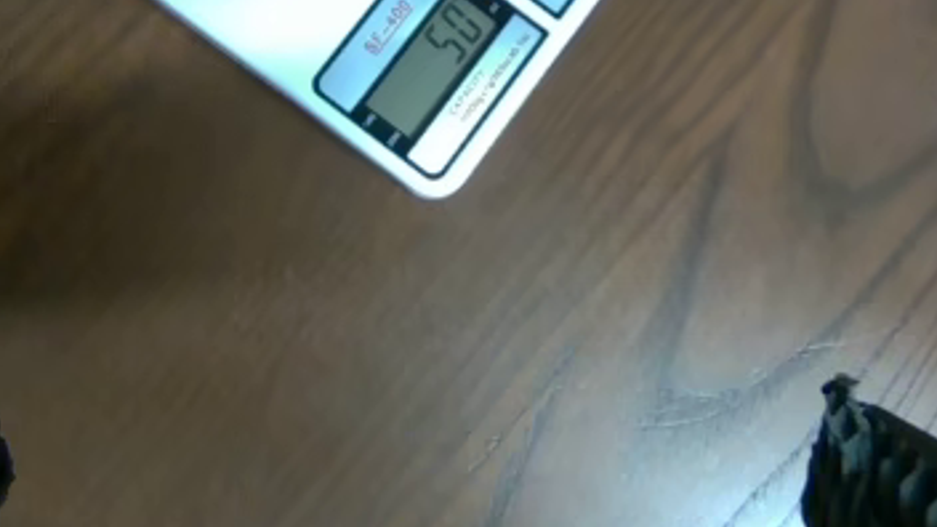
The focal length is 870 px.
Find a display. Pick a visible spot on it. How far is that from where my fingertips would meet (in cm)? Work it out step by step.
Where the fingertips would meet: pixel (402, 451), depth ~ 9.5 cm
Display: pixel (443, 51), depth ~ 30.3 cm
Forward = object depth - fingertip depth = 30.3 - 9.5 = 20.8 cm
Right of the fingertips ~ 1.2 cm
Down from the fingertips ~ -6.6 cm
Distance = sqrt(forward**2 + right**2 + down**2) = sqrt(20.8**2 + 1.2**2 + (-6.6)**2) = 21.9 cm
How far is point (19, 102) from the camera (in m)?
0.317
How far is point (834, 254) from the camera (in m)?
0.307
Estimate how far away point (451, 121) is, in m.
0.300
